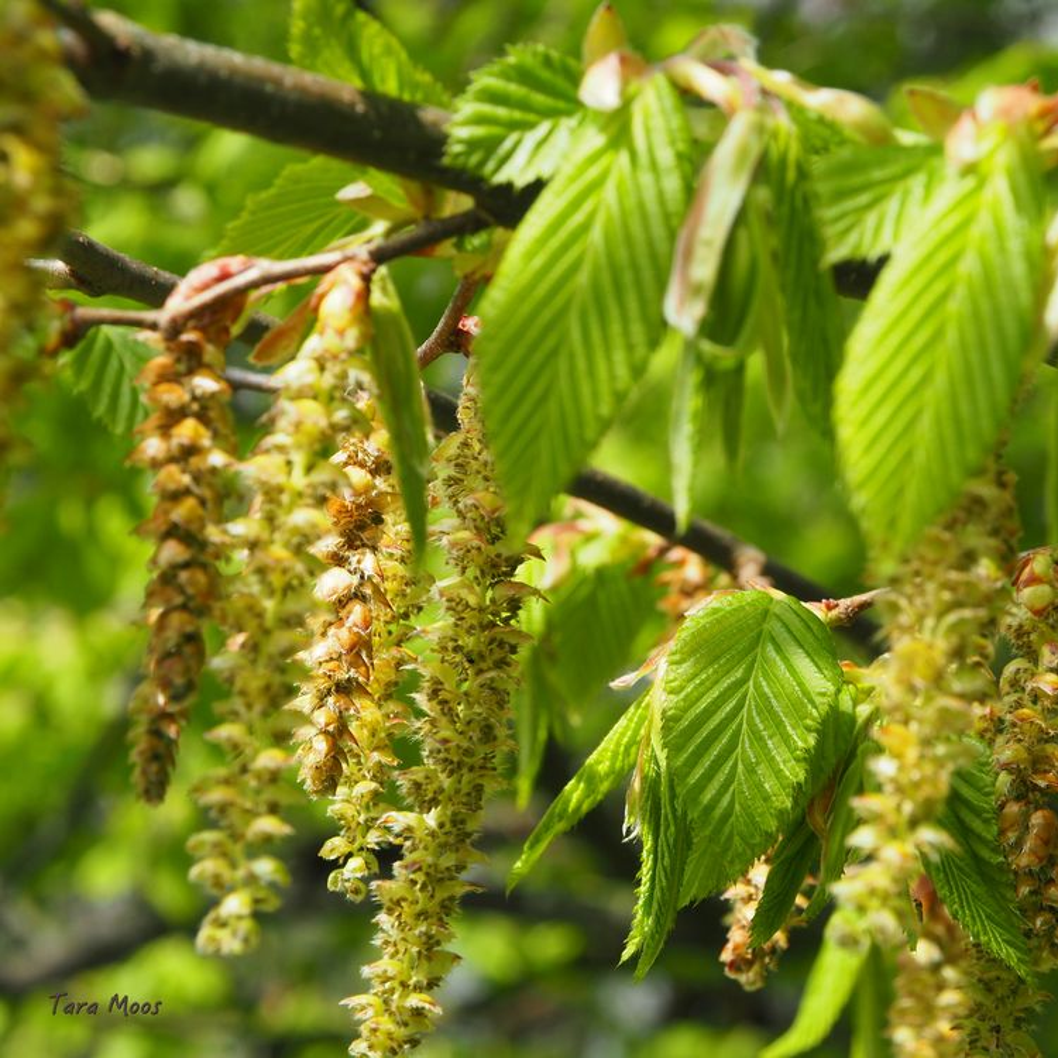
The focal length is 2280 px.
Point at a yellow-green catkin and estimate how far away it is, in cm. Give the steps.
Pixel: (272, 622)
Edges: (216, 950), (335, 278)
Size in the image = sqrt((335 - 216)^2 + (950 - 278)^2) = 682 px
True size ≈ 5.6 cm
Depth = focal length * true size / size in the image = 2280 * 5.6 / 682 = 18.7 cm
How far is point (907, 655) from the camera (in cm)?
18.2
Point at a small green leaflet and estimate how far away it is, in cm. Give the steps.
Pixel: (581, 295)
Edges: (514, 519), (658, 75)
Size in the image = sqrt((658 - 514)^2 + (519 - 75)^2) = 467 px
True size ≈ 3.9 cm
Depth = focal length * true size / size in the image = 2280 * 3.9 / 467 = 19.0 cm
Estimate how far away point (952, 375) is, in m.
0.178
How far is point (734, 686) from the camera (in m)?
0.246
